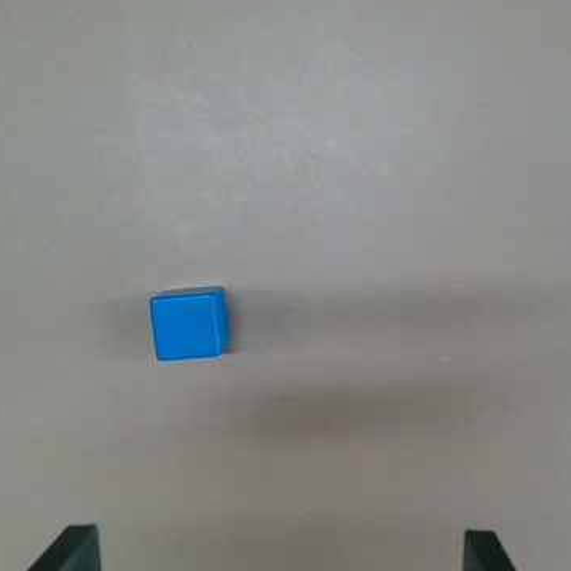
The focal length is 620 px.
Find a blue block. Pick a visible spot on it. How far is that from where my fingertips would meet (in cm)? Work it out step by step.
Where the fingertips would meet: pixel (287, 543), depth ≈ 16.4 cm
Blue block: pixel (187, 316), depth ≈ 46.9 cm
Ahead = object depth - fingertip depth = 46.9 - 16.4 = 30.5 cm
Right of the fingertips ≈ -9.6 cm
Down from the fingertips ≈ -6.1 cm
Total distance = √(ahead² + right² + down²) = √(30.5² + (-9.6)² + (-6.1)²) = 32.6 cm
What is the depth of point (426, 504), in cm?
55.0
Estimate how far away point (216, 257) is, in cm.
50.8
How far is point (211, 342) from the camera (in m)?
0.472
